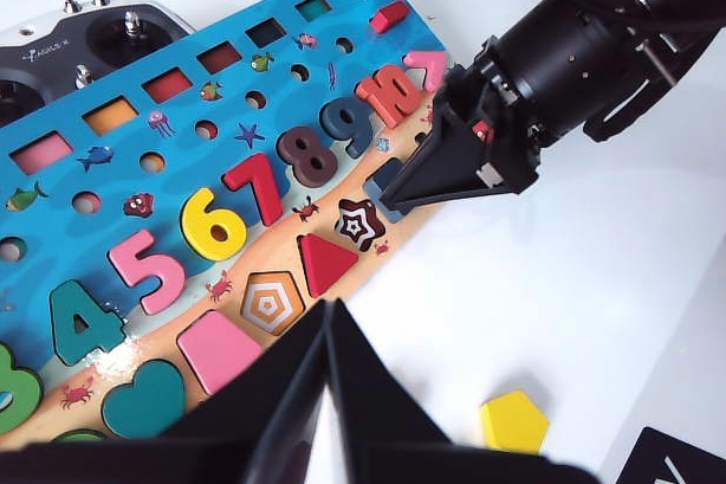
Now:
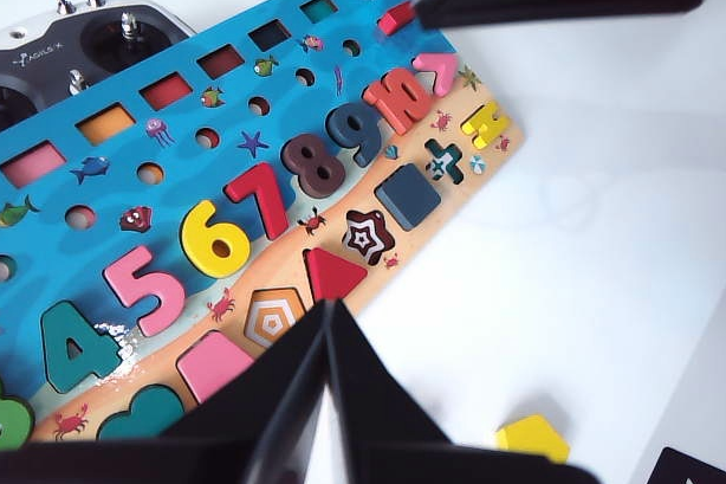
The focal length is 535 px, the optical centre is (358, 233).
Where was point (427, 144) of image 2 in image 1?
[417, 138]
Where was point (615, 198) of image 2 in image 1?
[598, 190]
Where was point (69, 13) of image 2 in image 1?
[75, 12]
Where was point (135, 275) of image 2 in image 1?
[138, 256]
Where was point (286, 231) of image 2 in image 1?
[281, 218]
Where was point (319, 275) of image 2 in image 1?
[313, 260]
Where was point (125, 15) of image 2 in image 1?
[129, 14]
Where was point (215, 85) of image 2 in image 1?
[214, 80]
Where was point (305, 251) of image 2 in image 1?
[299, 237]
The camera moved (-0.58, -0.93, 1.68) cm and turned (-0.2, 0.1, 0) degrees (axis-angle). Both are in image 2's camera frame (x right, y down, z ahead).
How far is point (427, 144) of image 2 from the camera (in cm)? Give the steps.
Same point in image 1: (417, 138)
Lens distortion: small
With the camera's turn undone = (417, 138) rotated by (0.2, -0.1, 0) degrees = (416, 136)
Shift in x = 416 - 427 = -11 px
Pixels from centre = 416 - 358 = 58 px
Depth = (focal length × move right - pixels from centre × move ahead) / shift = (535 × (-0.58) - 58 × 1.68) / (-11) = (-310.3 - 97.44) / (-11) = -407.74 / (-11) = 37.1 cm
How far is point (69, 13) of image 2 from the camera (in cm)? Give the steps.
Same point in image 1: (75, 12)
Lens distortion: small
With the camera's turn undone = (75, 12) rotated by (0.2, -0.1, 0) degrees = (73, 10)
Shift in x = 73 - 69 = 4 px, too small to triangulate
Estimated depth ≈ 33.2 cm
